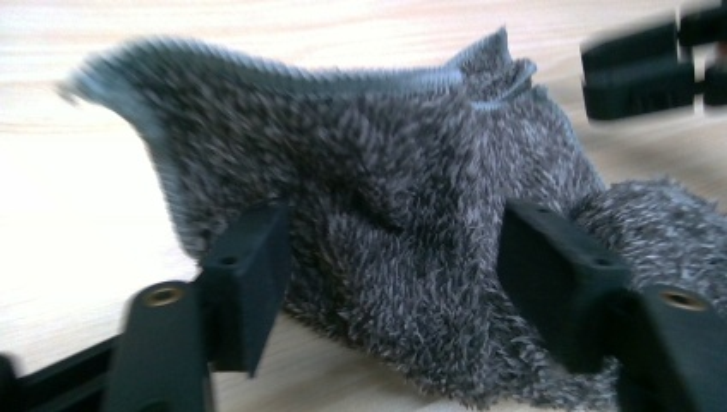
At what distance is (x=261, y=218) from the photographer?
0.295 feet

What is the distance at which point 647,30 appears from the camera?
0.19 meters

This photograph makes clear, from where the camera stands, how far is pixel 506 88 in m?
0.23

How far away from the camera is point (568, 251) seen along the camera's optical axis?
7.4 cm

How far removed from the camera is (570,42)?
27.9 centimetres

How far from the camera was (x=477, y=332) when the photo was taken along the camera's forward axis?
12.4 centimetres

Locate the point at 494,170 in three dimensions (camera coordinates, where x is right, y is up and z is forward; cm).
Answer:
(6.6, 1.8, 18.8)

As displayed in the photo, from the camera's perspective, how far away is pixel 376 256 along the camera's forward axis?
0.413 feet

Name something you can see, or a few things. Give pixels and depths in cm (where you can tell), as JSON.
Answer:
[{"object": "pale wooden table", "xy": [78, 215], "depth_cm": 13.8}, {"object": "grey fuzzy cloth", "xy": [386, 189]}]

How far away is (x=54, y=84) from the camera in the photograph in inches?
6.46

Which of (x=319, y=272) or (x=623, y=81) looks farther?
(x=623, y=81)

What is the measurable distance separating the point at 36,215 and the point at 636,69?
256 mm

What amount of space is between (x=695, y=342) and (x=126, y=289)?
0.499ft

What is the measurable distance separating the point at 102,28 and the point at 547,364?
0.823 feet

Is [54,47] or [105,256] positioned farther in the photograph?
[54,47]

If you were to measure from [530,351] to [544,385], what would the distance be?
1.2 centimetres

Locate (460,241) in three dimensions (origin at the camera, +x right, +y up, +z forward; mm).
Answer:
(35, -12, 134)

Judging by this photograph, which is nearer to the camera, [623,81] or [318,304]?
[318,304]
